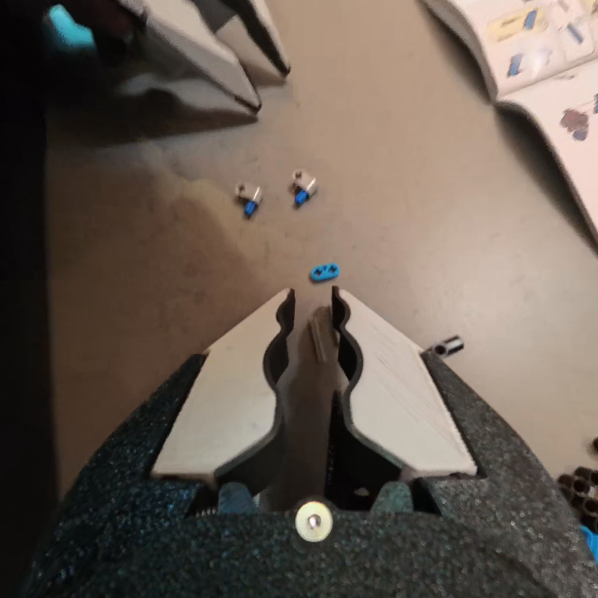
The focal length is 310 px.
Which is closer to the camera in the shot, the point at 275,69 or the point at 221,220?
the point at 221,220

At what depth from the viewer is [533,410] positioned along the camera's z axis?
0.135 m

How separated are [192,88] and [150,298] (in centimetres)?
15.0

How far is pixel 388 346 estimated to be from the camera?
94 millimetres

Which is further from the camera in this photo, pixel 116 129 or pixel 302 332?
pixel 116 129

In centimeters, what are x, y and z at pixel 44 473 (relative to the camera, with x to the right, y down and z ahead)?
(-12.3, 8.6, 15.3)

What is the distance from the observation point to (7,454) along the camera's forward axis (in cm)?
15.1

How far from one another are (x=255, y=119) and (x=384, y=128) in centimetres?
8.3

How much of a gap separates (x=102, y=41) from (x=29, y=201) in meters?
0.137

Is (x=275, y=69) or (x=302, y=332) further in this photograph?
(x=275, y=69)

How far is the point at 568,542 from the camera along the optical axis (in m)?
0.046

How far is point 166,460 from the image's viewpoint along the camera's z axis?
2.54 inches

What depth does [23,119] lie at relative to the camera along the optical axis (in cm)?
22.7

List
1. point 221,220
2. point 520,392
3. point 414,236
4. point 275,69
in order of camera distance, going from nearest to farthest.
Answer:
1. point 520,392
2. point 414,236
3. point 221,220
4. point 275,69

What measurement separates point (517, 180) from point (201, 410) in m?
0.199

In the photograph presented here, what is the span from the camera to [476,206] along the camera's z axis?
6.76 inches

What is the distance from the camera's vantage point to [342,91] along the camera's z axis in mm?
211

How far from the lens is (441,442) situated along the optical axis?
0.211ft

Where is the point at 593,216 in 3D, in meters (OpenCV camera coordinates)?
(0.150, -0.041, 0.152)

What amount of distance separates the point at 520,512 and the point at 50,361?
0.716 feet

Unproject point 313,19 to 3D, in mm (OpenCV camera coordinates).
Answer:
(12, -193, 234)

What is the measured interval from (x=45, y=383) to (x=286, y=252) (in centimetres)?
14.5

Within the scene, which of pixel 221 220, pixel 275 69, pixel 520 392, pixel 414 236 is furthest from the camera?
pixel 275 69
